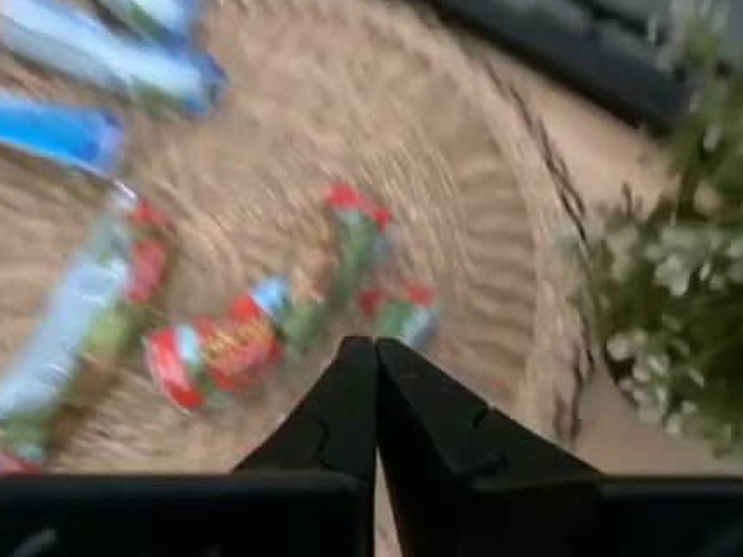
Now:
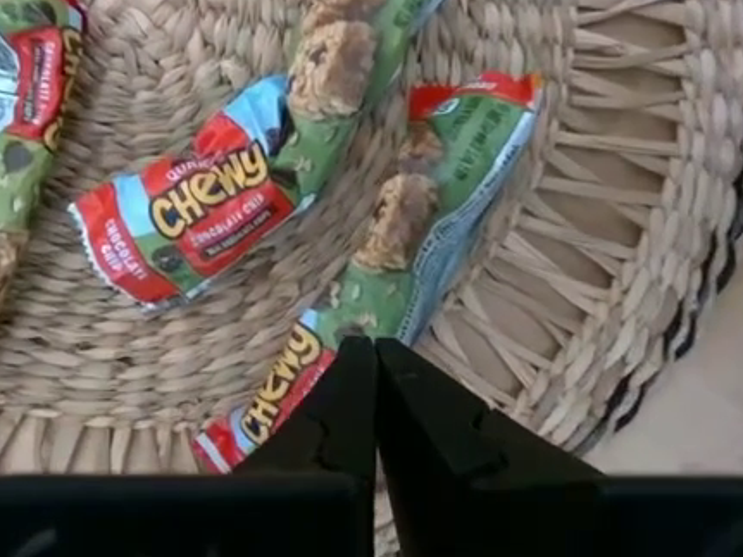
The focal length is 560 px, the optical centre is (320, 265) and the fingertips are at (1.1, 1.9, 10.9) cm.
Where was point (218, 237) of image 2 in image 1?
[235, 366]
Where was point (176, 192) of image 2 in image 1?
[212, 335]
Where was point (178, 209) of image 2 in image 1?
[214, 347]
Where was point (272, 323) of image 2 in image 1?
[262, 434]
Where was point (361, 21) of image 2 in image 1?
[333, 254]
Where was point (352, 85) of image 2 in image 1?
[325, 286]
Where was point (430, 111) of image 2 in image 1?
[373, 306]
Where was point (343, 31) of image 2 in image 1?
[323, 258]
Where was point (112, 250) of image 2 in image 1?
[168, 369]
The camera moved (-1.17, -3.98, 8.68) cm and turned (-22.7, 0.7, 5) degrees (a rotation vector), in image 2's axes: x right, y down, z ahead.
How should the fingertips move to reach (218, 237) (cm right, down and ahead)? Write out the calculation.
Match in image 1: (235, 366)
Lens distortion: small
Corrected for the turn = (235, 366) rotated by (22.7, -0.7, -5) degrees = (227, 149)
Parallax in y = 149 - 237 = -88 px
Pixels from centre = 149 - 265 = -116 px
Depth = (focal length * move down - pixels from centre * move ahead) / parallax = (560 * (-3.98) - (-116) * 8.68) / (-88) = (-2228.8 - (-1006.88)) / (-88) = -1221.92 / (-88) = 13.9 cm
Right of the camera = (x - centre x) * depth / focal length = (218 - 320) * 13.9 / 560 = -2.5 cm
Down from the camera = (y - centre y) * depth / focal length = (237 - 265) * 13.9 / 560 = -0.7 cm
From the fingertips = (right, down, depth) - fingertips = (-2.5, -0.7, 13.9) - (1.1, 1.9, 10.9) = (-3.6, -2.6, 3.0) cm
Between the fingers? no
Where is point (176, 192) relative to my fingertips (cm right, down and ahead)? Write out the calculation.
Match in image 1: (212, 335)
Lens distortion: small
Corrected for the turn = (212, 335) rotated by (22.7, -0.7, -5) degrees = (199, 119)
Parallax in y = 119 - 192 = -73 px
Pixels from centre = 119 - 265 = -146 px
Depth = (focal length * move down - pixels from centre * move ahead) / parallax = (560 * (-3.98) - (-146) * 8.68) / (-73) = (-2228.8 - (-1267.28)) / (-73) = -961.52 / (-73) = 13.2 cm
Right of the camera = (x - centre x) * depth / focal length = (176 - 320) * 13.2 / 560 = -3.4 cm
Down from the camera = (y - centre y) * depth / focal length = (192 - 265) * 13.2 / 560 = -1.7 cm
From the fingertips = (right, down, depth) - fingertips = (-3.4, -1.7, 13.2) - (1.1, 1.9, 10.9) = (-4.5, -3.6, 2.3) cm
Between the fingers? no
